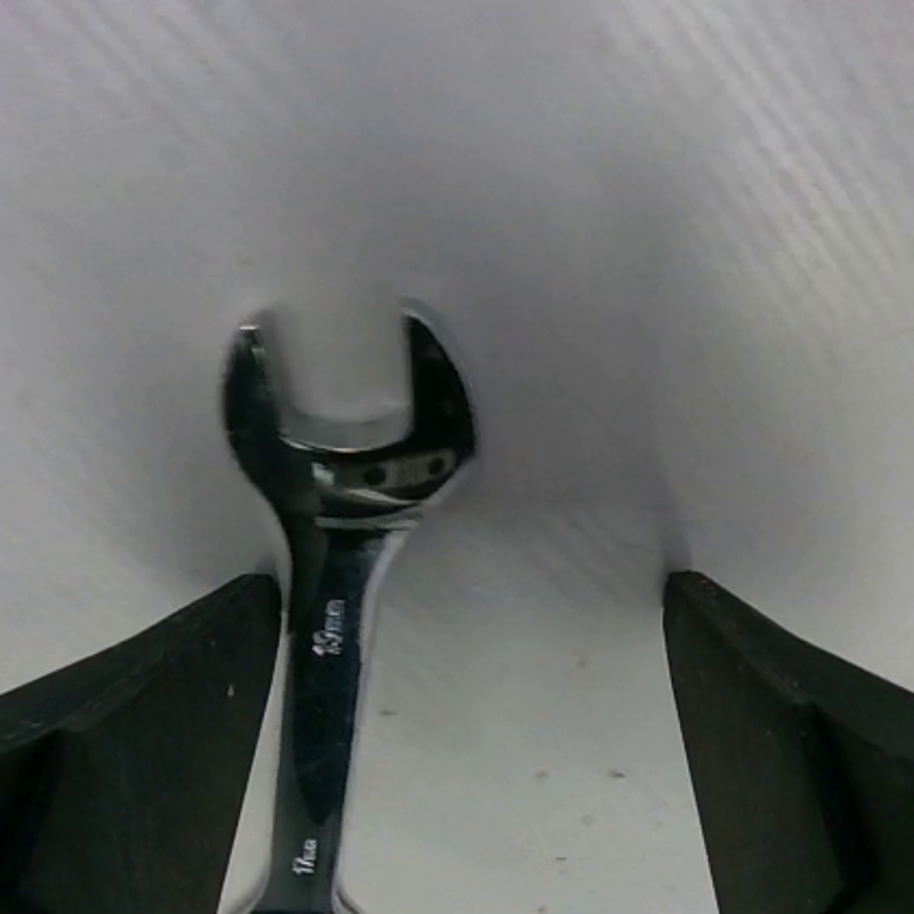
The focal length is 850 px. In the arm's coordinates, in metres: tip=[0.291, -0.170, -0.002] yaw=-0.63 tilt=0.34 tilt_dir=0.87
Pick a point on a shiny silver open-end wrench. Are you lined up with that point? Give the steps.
Shiny silver open-end wrench: pixel (347, 505)
Going straight down, the gripper lands at: (470, 587)
Offset right in the picture ≈ -0.019 m
Offset up in the picture ≈ 0.018 m
Picture right, in the arm's axes = (cos(yaw), sin(yaw)) = (cos(-0.63), sin(-0.63)) = (0.808, -0.589)
Picture up, in the arm's axes = (-sin(yaw), cos(yaw)) = (0.589, 0.808)
Move = offset right × picture right + offset up × picture up = -0.019 × (0.808, -0.589) + 0.018 × (0.589, 0.808) = (-0.005, 0.026) m
Goal = tip + move = (0.291, -0.170) + (-0.005, 0.026) = (0.286, -0.144) m
Distance to move = √((-0.005)² + 0.026²) = 0.026 m
Lined up (within 0.02 m)? 0.026 ≥ 0.02, so no
